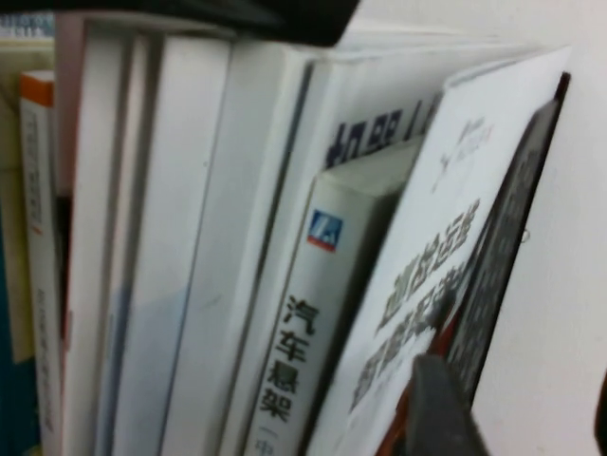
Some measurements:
<question>How far does pixel column 167, row 258 sit from pixel column 85, row 135? Measure in centimeters. Round it. Don't use digits.</question>
<answer>Three centimetres.</answer>
<question>Quick one: depth of pixel column 167, row 258? Measure in centimeters. Round it. Don't use digits.</question>
<answer>Twelve centimetres.</answer>
<question>camera to pixel column 104, row 301 distance pls
Measure in centimeters. Round it. Don't use digits.</question>
<answer>Twelve centimetres.</answer>
<question>Tell me how far into the scene pixel column 230, row 332 sits, measured from the camera. Measure in centimeters. Round it. Don't use digits.</question>
<answer>Twelve centimetres.</answer>
<question>Find the real distance, not the image one, between pixel column 413, row 190 and pixel column 230, row 332. Measure in centimeters. Round it. Don't use digits.</question>
<answer>Five centimetres.</answer>
<question>distance pixel column 304, row 353 and pixel column 104, row 301
Measure in centimeters. Round it. Don't use digits.</question>
<answer>Four centimetres.</answer>
<question>How far is pixel column 304, row 353 from where the picture was taken? Measure in centimeters. Round it. Don't use digits.</question>
<answer>Twelve centimetres.</answer>
